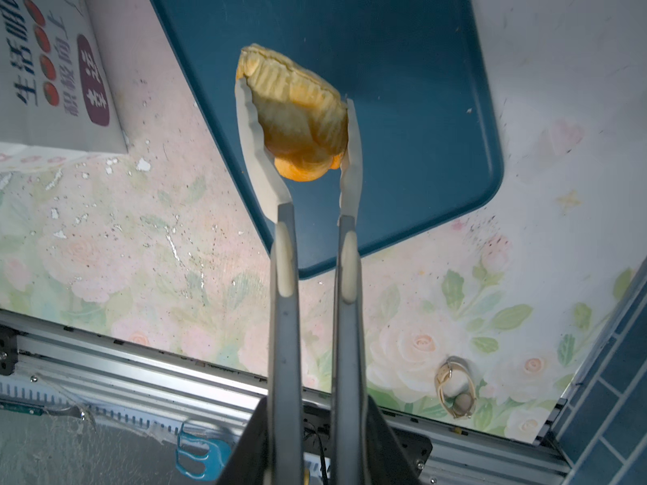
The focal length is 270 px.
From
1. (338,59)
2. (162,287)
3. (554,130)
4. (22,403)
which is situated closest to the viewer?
(338,59)

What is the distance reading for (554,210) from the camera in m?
0.33

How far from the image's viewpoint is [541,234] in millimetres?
331

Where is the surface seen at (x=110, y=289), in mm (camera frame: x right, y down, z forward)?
(-281, 59, 346)

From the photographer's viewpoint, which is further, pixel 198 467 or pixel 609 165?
pixel 198 467

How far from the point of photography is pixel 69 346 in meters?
0.37

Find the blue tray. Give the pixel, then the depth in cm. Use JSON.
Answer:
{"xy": [421, 125], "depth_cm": 29.7}

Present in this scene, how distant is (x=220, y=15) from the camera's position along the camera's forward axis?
0.27 m

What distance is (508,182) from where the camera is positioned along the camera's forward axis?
31.7 cm

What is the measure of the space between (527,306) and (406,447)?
0.805 ft

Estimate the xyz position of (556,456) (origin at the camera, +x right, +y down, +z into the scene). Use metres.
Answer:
(0.366, 0.316, 0.431)

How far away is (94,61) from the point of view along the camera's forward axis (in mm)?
268

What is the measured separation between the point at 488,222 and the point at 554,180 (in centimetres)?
7.8

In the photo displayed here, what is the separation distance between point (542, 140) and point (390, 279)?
0.21m

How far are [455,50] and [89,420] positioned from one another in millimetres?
656

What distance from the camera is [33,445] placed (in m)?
0.40

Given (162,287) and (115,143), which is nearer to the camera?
(115,143)

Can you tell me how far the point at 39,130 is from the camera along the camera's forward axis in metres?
0.20
